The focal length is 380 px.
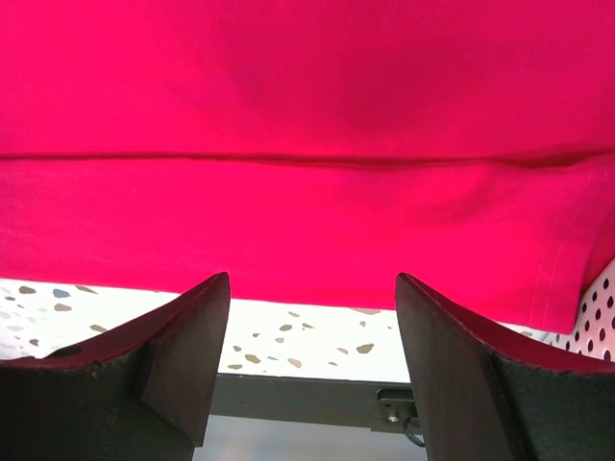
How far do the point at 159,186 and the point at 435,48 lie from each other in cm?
15.5

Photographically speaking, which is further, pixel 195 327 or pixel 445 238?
pixel 445 238

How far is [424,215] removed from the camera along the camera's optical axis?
0.650ft

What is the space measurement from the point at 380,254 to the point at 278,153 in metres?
0.087

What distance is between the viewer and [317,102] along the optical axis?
6.35 inches

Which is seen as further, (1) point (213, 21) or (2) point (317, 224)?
(2) point (317, 224)

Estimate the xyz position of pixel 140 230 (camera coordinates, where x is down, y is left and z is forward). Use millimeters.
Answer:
(-4, 111, 239)

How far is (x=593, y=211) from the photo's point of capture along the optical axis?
0.590 feet

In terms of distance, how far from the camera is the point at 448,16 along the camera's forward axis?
131mm

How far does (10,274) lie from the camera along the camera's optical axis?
30.0 centimetres

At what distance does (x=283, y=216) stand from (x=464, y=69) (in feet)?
0.378

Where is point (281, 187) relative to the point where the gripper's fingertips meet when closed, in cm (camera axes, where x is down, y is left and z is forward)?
(-4.3, 1.6, 4.9)

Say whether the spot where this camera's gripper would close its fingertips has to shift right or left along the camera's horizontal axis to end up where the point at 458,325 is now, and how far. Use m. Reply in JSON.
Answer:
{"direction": "right", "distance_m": 0.036}

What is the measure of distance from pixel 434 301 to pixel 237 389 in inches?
13.88

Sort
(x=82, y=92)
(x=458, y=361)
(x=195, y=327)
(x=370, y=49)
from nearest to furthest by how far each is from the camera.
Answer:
1. (x=458, y=361)
2. (x=195, y=327)
3. (x=370, y=49)
4. (x=82, y=92)

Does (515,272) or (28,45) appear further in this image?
(515,272)

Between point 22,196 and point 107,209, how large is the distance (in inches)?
2.14

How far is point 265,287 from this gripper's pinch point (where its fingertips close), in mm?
122

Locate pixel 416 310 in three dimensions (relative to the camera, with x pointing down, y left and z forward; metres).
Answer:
(0.023, -0.032, 0.119)

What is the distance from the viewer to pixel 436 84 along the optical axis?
5.86 inches

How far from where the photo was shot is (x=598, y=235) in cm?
19.0

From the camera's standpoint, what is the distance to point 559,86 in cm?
14.3

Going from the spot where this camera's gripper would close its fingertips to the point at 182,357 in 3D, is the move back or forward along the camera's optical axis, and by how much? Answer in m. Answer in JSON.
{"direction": "back", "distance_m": 0.053}

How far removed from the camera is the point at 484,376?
0.234 feet

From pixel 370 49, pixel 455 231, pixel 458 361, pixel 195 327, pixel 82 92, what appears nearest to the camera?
pixel 458 361

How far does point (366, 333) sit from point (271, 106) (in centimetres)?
19.5

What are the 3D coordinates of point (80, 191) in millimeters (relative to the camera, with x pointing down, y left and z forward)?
(-27, 139, 221)
